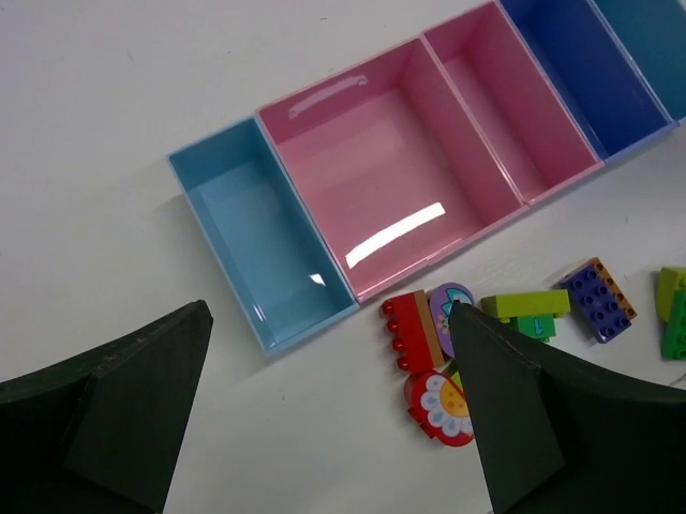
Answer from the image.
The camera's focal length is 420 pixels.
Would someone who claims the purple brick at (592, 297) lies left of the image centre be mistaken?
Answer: yes
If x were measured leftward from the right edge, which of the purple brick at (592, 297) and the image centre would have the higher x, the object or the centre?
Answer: the centre
